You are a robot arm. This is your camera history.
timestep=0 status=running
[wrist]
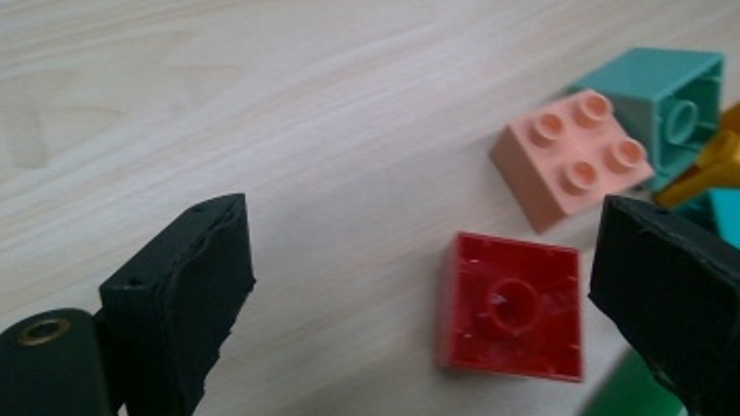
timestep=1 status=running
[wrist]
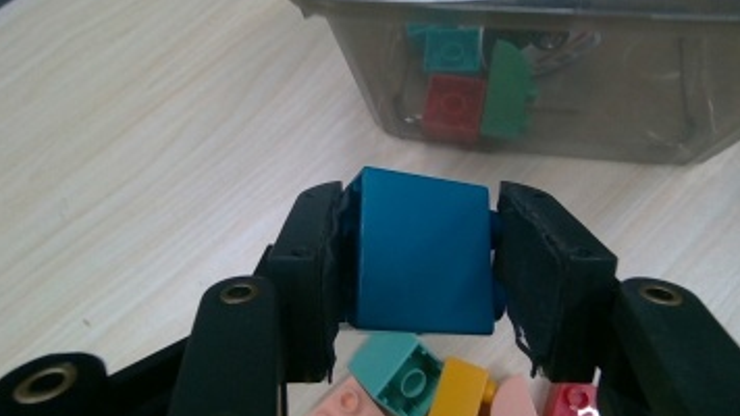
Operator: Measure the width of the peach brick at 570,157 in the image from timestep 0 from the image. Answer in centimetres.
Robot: Probably around 3.5 cm.
